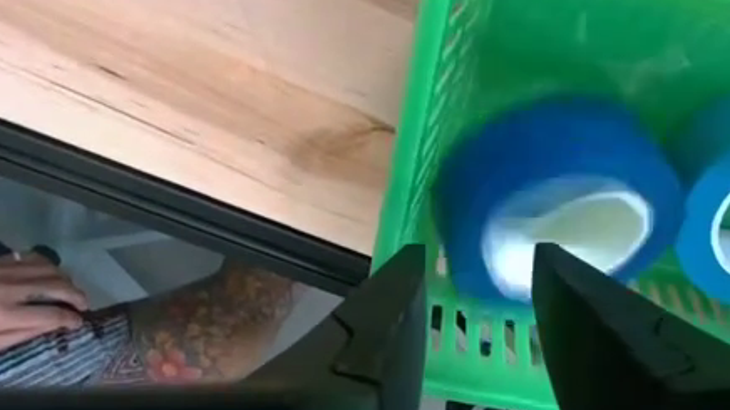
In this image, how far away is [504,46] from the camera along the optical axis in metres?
0.152

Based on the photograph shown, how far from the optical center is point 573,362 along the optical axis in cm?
8.1

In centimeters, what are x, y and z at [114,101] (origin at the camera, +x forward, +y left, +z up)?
(18.8, 8.2, 3.5)

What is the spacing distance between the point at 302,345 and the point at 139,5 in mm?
138

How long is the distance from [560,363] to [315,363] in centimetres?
4.5

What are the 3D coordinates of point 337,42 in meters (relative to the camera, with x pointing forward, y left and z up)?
(0.162, 0.008, 0.049)

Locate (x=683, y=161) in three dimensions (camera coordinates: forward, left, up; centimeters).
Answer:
(14.8, -9.3, 1.2)

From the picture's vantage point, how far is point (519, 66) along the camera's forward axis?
15.4 cm

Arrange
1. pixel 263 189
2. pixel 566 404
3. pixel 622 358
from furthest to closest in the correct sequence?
1. pixel 263 189
2. pixel 566 404
3. pixel 622 358

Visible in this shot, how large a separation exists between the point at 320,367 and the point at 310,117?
0.124 m

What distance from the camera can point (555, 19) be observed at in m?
0.145

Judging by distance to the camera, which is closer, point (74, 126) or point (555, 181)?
point (555, 181)

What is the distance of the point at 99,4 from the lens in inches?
6.65

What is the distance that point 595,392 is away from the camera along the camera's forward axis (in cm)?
7.3

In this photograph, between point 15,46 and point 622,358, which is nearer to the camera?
point 622,358

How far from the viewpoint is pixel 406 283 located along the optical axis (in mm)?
86

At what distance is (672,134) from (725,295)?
0.176 feet

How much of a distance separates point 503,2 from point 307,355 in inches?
4.62

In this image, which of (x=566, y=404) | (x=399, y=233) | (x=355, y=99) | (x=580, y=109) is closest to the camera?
(x=566, y=404)

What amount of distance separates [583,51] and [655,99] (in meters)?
0.028

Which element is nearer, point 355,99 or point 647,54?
point 647,54

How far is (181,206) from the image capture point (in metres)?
0.195

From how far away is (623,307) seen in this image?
73 millimetres
